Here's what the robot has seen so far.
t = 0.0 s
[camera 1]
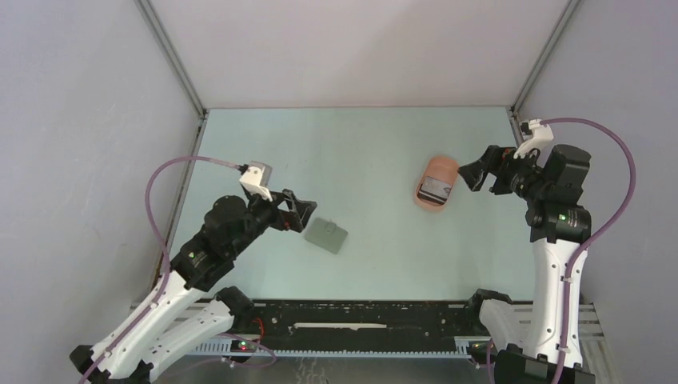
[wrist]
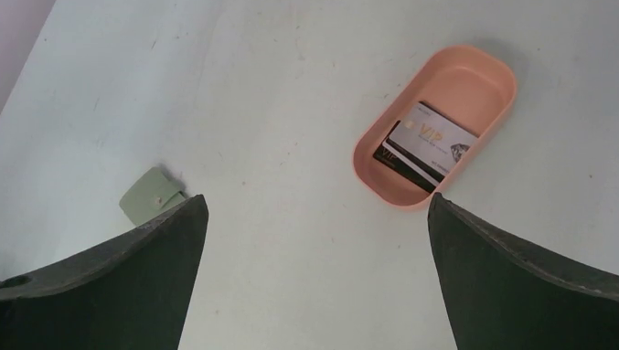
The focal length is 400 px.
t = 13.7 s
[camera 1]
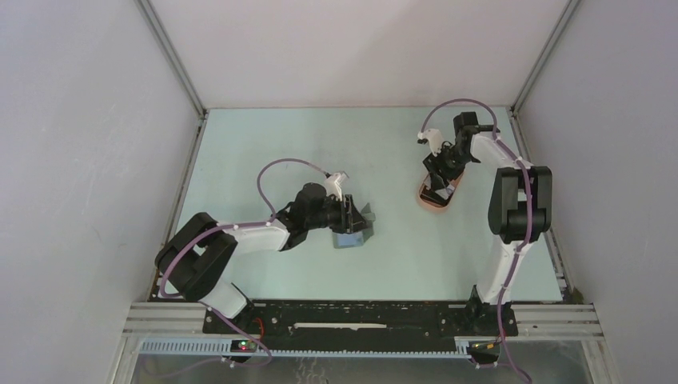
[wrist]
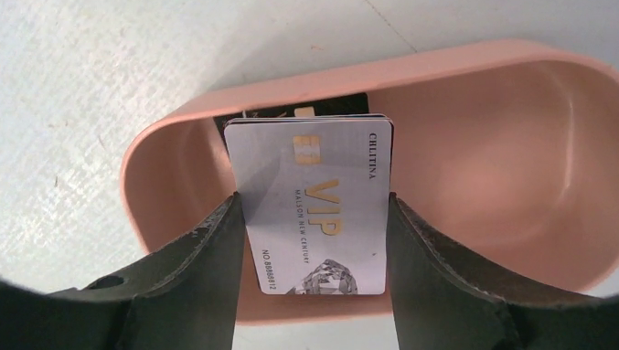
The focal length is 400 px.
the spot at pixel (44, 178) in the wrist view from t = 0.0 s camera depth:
67.0 centimeters
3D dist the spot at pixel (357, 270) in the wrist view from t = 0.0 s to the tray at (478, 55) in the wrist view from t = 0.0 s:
26.8 centimeters
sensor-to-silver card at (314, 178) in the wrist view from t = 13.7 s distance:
13.7 centimeters
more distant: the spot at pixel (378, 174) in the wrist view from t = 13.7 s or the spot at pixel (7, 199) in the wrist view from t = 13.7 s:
the spot at pixel (7, 199) in the wrist view from t = 13.7 s
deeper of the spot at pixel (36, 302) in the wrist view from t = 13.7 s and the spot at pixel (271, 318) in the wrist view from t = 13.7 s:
the spot at pixel (271, 318) in the wrist view from t = 13.7 s
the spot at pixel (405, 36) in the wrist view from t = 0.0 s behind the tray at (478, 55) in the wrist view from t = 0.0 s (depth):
7.8 centimeters
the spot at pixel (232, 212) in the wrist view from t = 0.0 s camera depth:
51.5 centimeters
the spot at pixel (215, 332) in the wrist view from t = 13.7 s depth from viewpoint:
10.0 centimeters
